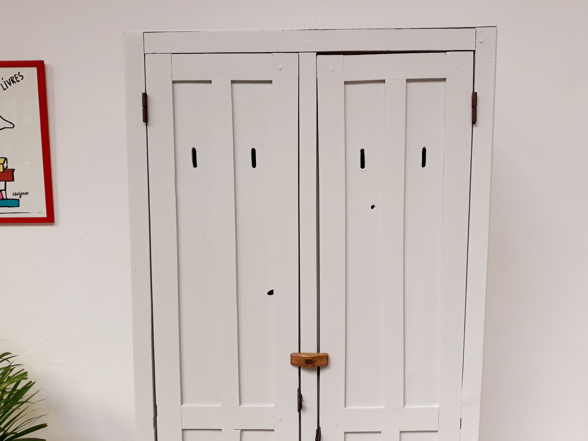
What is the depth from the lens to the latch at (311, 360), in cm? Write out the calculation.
Opposite edges: (290, 359), (328, 359)
True span parallel to the image plane ≈ 10.8 cm
Span in pixels = 328 - 290 = 38 px
Focal length ≈ 460 px
Depth = focal length * true span / span in pixels = 460 * 10.8 / 38 = 130.7 cm
